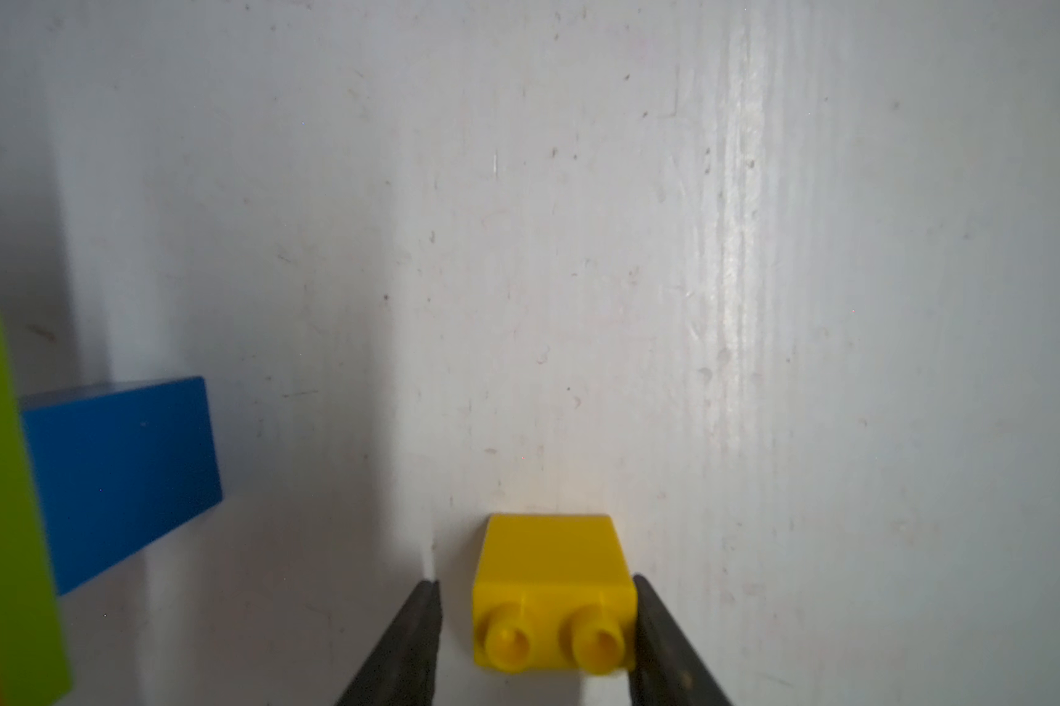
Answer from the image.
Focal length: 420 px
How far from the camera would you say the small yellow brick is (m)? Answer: Close to 0.079 m.
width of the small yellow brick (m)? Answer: Maybe 0.031 m.
